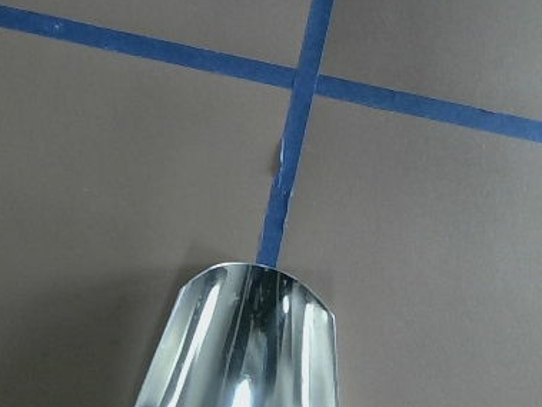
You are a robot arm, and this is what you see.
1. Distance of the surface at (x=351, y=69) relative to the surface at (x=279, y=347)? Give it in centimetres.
13.3 centimetres.
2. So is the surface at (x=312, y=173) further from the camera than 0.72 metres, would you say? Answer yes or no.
No.
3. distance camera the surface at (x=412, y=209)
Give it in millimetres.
317 millimetres.
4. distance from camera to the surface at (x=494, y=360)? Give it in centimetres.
32.4 centimetres.
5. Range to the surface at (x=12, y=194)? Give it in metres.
0.303 metres.
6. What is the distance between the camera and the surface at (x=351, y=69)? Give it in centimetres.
31.2 centimetres.
